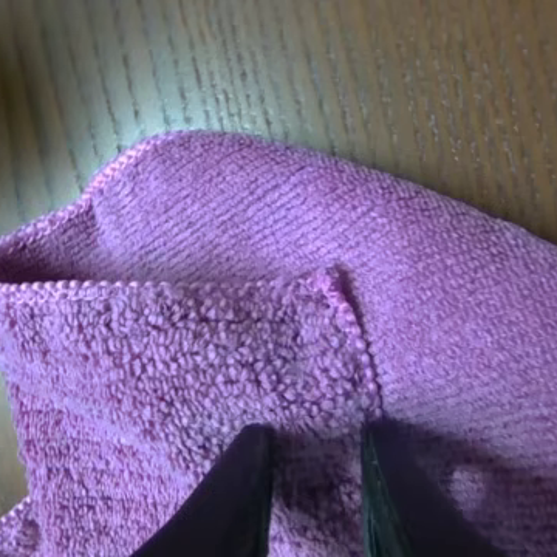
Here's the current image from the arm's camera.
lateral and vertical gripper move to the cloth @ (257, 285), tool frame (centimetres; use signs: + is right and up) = -1.0, 2.8
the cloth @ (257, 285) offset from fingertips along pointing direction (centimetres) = 1.7
